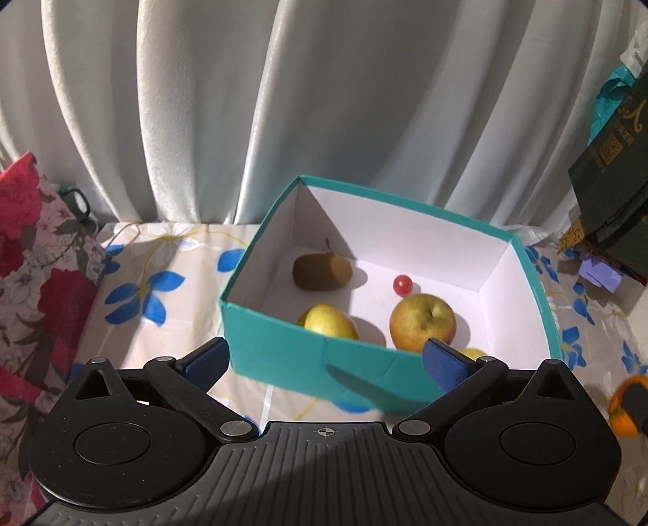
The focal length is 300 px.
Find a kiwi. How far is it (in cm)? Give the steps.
Location: (320, 272)
Endpoints: (292, 272), (352, 272)
Apparent size = 352 - 292 = 60 px
Physical size ≈ 7.1 cm
Distance from the camera = focal length · physical size / apparent size = 300 · 7.1 / 60 = 35.5 cm
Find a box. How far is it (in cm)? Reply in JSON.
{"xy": [462, 260], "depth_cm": 37.1}
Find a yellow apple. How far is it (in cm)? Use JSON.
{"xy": [419, 318], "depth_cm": 27.8}
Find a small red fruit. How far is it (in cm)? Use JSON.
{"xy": [403, 283], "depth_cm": 36.4}
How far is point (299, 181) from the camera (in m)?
0.347
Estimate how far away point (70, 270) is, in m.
0.255
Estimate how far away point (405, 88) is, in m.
0.339
